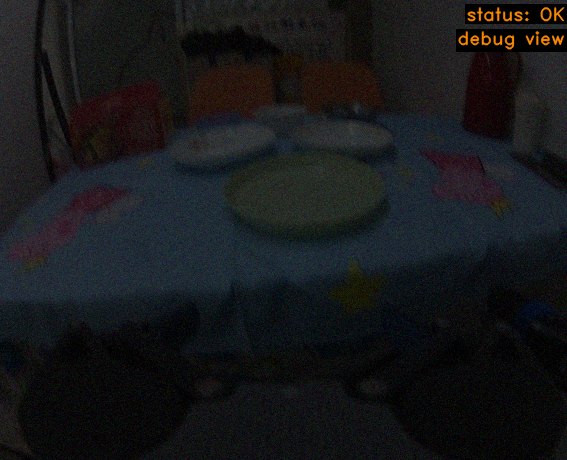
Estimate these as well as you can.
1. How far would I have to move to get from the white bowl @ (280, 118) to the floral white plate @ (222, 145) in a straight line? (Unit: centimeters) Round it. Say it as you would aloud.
Twelve centimetres
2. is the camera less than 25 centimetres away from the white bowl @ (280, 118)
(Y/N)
N
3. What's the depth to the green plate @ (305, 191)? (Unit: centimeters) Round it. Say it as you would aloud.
Thirty-three centimetres
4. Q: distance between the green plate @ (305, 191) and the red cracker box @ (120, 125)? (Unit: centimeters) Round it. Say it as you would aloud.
Forty-four centimetres
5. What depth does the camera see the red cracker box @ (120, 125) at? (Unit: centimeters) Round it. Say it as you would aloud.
Forty-nine centimetres
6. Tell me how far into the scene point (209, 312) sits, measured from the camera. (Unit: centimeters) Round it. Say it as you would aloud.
Twenty-one centimetres
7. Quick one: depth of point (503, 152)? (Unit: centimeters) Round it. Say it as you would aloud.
Forty-seven centimetres
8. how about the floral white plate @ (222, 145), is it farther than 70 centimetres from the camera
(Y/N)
N
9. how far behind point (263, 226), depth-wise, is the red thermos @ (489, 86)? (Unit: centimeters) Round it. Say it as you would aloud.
Twenty-four centimetres
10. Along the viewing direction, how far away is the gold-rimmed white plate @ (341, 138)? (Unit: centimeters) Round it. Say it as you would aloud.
Forty-eight centimetres
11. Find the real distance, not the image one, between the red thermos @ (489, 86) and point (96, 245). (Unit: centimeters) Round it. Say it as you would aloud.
Eighty-four centimetres
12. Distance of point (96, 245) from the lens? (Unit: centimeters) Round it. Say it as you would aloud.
Twenty-six centimetres
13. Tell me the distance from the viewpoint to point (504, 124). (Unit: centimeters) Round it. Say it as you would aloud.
Fifty-three centimetres
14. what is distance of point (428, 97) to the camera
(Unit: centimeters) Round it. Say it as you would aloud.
Ninety-three centimetres
